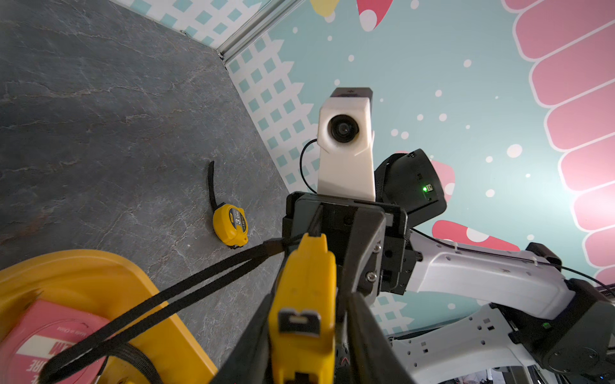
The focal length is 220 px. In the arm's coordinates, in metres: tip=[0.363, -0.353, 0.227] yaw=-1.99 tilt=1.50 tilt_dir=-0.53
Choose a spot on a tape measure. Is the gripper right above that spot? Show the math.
Tape measure: at (306, 282)
Where the gripper would land: below the picture
Offset right in the picture: about -0.024 m
Offset up in the picture: about -0.006 m, ignoring height (the point only appears above the landing spot because of the viewpoint)
Picture right, in the arm's axes = (cos(yaw), sin(yaw)) = (cos(-1.99), sin(-1.99)) = (-0.407, -0.913)
Picture up, in the arm's axes = (-sin(yaw), cos(yaw)) = (0.913, -0.407)
Move = offset right * picture right + offset up * picture up = -0.024 * (-0.407, -0.913) + (-0.006) * (0.913, -0.407) = (0.004, 0.024) m
New position = tip + move = (0.363, -0.353) + (0.004, 0.024) = (0.367, -0.329) m
Length of the move = sqrt(0.004^2 + 0.024^2) = 0.024 m
Lined up (within 0.02 m)? 0.024 >= 0.02, so no
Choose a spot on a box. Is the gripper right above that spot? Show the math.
Box: at (99, 266)
Where the gripper would land: below the picture
Offset right in the picture: about -0.052 m
Offset up in the picture: about 0.050 m
Picture right, in the arm's axes = (cos(yaw), sin(yaw)) = (cos(-1.99), sin(-1.99)) = (-0.407, -0.913)
Picture up, in the arm's axes = (-sin(yaw), cos(yaw)) = (0.913, -0.407)
Move = offset right * picture right + offset up * picture up = -0.052 * (-0.407, -0.913) + 0.050 * (0.913, -0.407) = (0.067, 0.027) m
New position = tip + move = (0.363, -0.353) + (0.067, 0.027) = (0.430, -0.326) m
Length of the move = sqrt(0.067^2 + 0.027^2) = 0.072 m
Lined up (within 0.02 m)? 0.072 >= 0.02, so no
